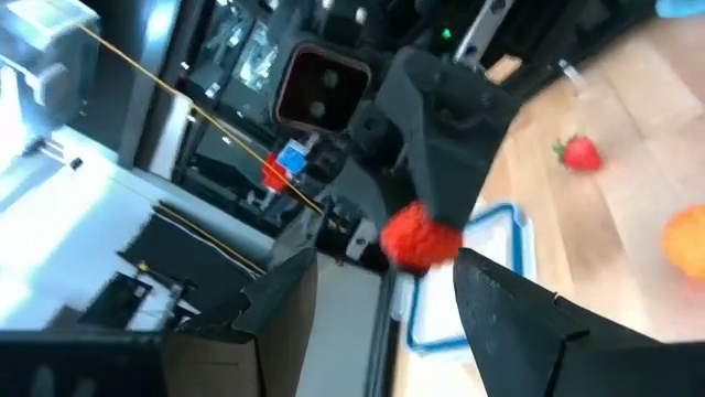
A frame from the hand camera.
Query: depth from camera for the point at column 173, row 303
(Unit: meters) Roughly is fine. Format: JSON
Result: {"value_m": 3.25}
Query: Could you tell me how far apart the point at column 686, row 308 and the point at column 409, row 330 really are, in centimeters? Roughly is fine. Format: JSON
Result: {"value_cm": 28}
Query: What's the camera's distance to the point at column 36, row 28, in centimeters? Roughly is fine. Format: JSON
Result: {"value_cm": 267}
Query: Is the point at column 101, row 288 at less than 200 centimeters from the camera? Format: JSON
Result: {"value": false}
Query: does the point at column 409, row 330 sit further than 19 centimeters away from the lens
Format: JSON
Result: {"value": true}
